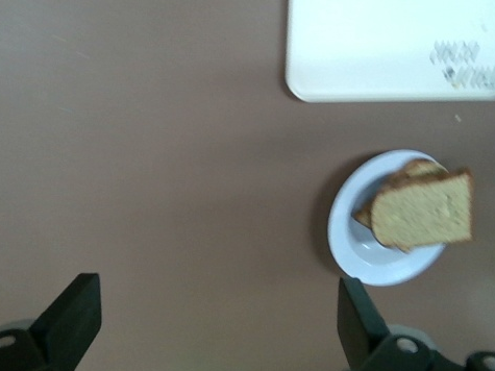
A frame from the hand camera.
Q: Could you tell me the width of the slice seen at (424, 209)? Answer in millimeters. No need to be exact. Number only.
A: 140
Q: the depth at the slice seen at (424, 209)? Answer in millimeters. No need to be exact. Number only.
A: 573
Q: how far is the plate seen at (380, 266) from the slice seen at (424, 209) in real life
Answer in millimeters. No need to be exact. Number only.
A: 128
